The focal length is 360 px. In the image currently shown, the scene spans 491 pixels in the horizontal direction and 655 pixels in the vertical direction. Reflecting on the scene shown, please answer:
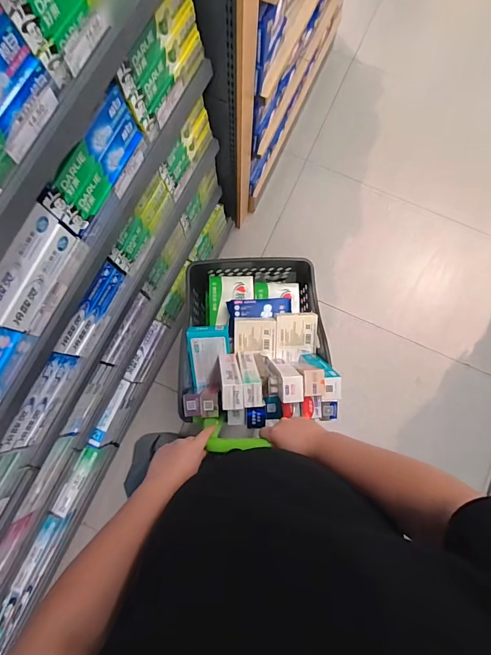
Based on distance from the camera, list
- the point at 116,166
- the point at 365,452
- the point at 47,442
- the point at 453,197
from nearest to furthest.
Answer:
the point at 365,452 → the point at 116,166 → the point at 47,442 → the point at 453,197

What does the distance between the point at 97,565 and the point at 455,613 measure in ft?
1.309

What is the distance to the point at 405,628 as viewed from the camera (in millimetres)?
392

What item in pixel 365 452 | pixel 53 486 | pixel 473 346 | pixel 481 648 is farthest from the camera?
pixel 473 346

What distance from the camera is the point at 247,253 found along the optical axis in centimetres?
153.5

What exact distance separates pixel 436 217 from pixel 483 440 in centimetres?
94.8

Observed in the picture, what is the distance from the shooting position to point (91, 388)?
1013 mm

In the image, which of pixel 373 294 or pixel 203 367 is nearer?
pixel 203 367

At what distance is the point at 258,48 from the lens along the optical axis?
2.738ft

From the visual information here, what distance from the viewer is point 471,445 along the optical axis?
54.20 inches

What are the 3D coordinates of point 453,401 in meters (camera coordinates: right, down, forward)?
(0.824, 0.294, 1.436)

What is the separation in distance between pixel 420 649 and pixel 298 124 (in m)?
1.756

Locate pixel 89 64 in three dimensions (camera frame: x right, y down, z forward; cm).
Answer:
(-21.2, -35.9, 49.5)

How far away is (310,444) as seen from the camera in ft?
1.912

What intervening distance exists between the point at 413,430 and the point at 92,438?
3.883 feet

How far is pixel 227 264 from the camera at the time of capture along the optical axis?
1.109 metres

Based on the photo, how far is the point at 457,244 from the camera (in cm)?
156.5

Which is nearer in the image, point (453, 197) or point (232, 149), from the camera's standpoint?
point (232, 149)

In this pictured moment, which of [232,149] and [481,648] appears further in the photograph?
[232,149]

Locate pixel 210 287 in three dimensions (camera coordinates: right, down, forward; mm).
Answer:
(-107, -121, 1099)

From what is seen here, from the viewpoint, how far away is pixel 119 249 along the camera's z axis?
82.4 centimetres

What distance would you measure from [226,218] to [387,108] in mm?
969

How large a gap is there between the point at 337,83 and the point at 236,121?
3.197ft
